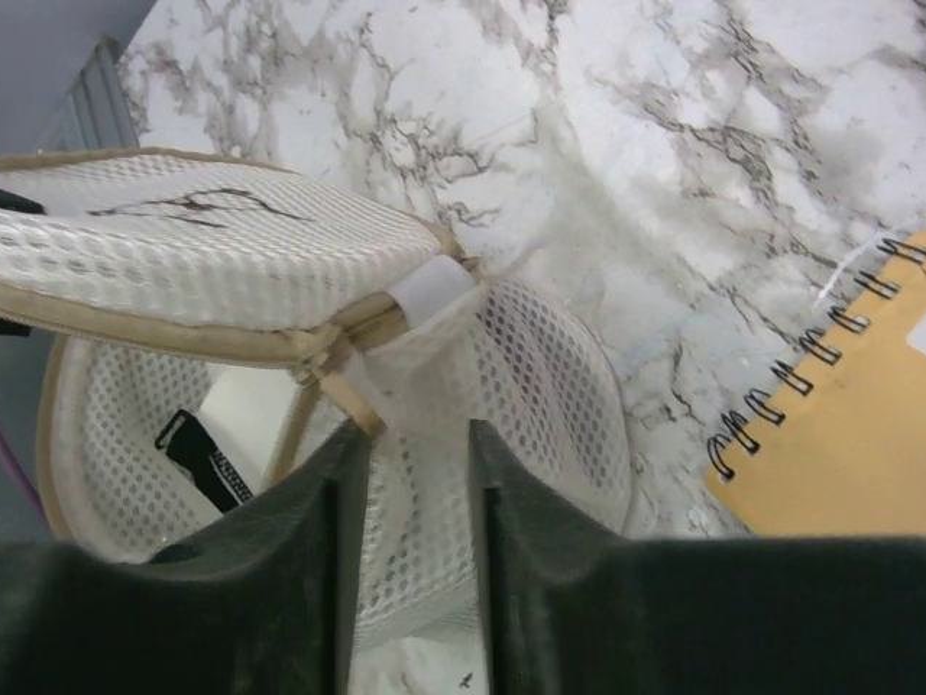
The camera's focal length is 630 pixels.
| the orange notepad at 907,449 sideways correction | right 0.143m |
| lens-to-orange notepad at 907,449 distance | 0.183m |
